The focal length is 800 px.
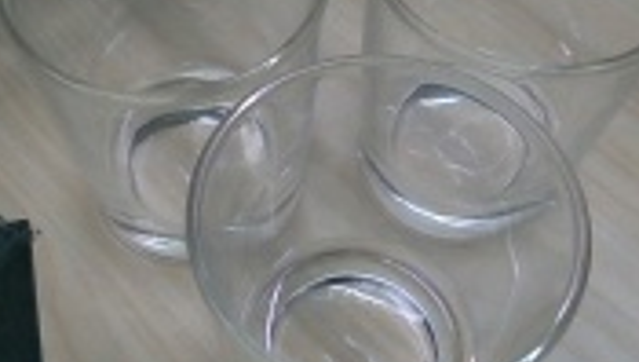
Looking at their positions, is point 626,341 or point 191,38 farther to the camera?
point 191,38

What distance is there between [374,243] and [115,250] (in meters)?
0.077

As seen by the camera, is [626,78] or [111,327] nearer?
[626,78]

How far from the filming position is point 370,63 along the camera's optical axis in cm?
16.2

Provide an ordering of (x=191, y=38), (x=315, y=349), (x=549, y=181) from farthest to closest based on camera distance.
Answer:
1. (x=191, y=38)
2. (x=315, y=349)
3. (x=549, y=181)

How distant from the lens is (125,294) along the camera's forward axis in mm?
225

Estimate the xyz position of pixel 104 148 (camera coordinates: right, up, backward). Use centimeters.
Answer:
(-5.0, 0.8, -18.1)

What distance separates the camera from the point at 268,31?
0.233 m

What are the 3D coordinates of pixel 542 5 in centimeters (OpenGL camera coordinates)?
(6.1, 4.8, -22.5)

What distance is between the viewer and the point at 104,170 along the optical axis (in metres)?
0.193

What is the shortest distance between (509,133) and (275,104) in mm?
47

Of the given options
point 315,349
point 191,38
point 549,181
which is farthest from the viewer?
point 191,38

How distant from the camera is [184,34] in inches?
9.54

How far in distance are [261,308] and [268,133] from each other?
0.070 metres

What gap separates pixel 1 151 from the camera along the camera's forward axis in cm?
24.9

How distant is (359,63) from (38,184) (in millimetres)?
128

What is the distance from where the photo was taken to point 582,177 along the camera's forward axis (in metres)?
0.253

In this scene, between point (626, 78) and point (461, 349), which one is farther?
point (461, 349)

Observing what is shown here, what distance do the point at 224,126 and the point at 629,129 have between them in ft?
0.531

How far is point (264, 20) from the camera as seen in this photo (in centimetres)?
23.1

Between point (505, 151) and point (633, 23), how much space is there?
5.4 centimetres

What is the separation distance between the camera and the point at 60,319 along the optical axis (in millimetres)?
221

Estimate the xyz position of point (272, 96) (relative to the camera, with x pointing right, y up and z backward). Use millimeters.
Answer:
(-10, 17, -161)
